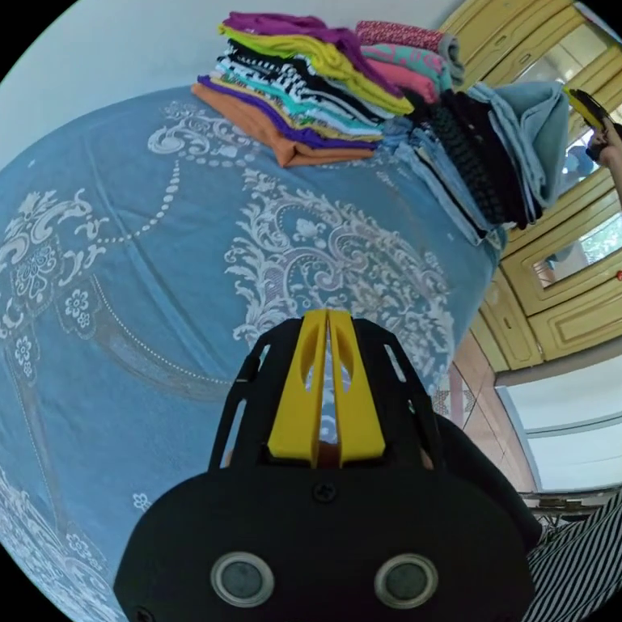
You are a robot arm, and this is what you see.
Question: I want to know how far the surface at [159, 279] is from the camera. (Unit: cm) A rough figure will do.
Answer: 17

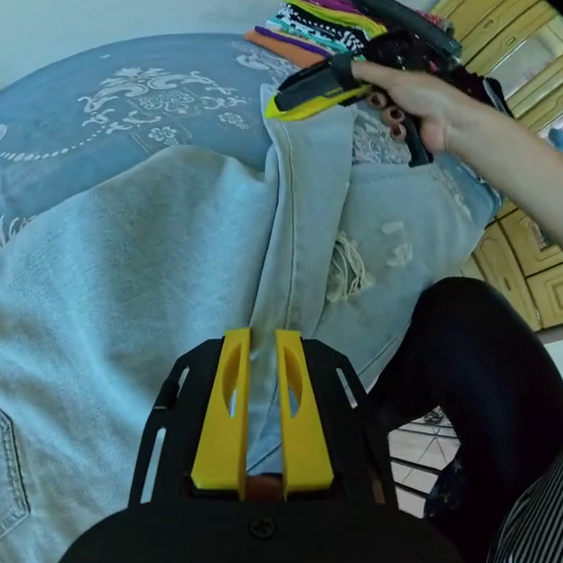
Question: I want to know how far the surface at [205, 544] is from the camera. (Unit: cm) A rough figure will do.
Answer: 3

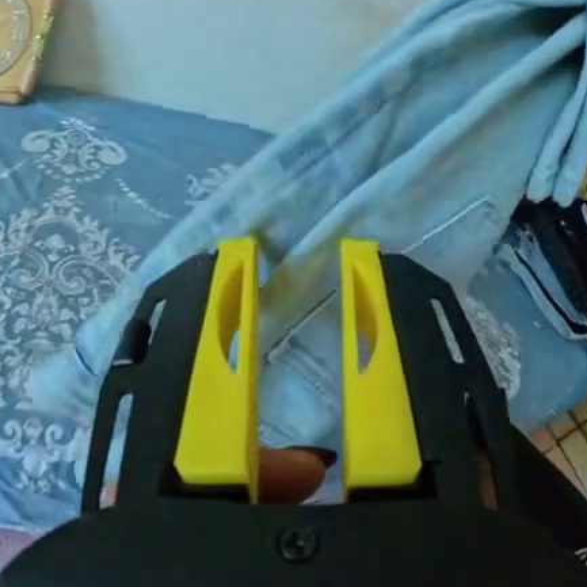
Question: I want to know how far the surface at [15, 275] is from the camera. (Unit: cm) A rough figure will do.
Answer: 44

